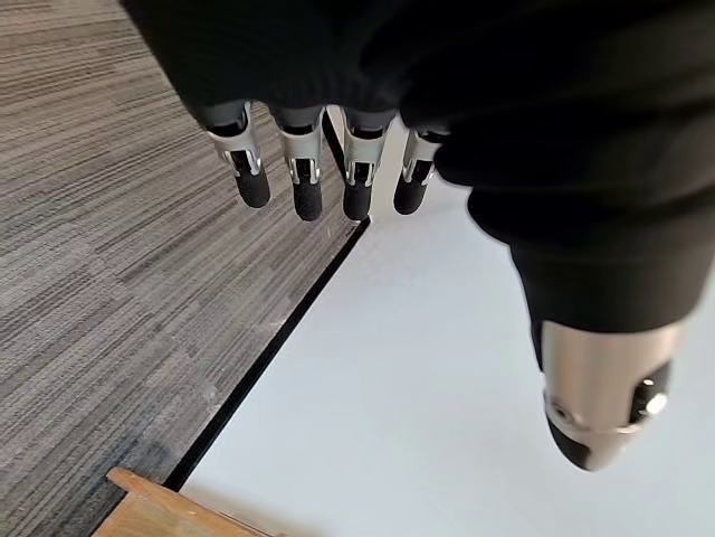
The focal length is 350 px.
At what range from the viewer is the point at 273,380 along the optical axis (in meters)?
0.839

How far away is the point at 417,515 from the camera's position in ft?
1.621

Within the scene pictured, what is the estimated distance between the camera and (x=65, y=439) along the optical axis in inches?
23.05

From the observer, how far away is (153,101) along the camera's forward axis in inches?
29.83

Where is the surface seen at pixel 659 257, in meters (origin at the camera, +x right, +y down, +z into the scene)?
(0.052, -0.005, 0.062)

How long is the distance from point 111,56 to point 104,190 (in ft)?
0.903

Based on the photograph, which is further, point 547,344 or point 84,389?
point 84,389

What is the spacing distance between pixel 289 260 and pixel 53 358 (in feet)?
2.019

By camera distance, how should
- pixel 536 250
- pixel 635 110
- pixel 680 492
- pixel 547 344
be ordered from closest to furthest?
pixel 635 110, pixel 536 250, pixel 547 344, pixel 680 492

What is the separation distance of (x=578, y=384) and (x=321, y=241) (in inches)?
46.24

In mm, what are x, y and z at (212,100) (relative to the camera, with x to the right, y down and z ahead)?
(-34, -41, 77)

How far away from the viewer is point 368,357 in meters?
0.794

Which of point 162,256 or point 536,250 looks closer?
point 536,250

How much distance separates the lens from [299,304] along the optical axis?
1.090 metres

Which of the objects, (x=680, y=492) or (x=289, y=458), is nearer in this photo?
(x=680, y=492)

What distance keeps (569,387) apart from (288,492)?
612 mm

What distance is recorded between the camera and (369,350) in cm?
81.2

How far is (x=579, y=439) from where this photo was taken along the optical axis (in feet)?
0.359

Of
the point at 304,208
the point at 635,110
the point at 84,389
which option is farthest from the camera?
the point at 84,389

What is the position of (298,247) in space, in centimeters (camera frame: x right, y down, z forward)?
(-21.5, -13.2, 112.9)

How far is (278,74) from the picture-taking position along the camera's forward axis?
0.220 ft

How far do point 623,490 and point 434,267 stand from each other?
0.663m

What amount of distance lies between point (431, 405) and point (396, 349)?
177 mm
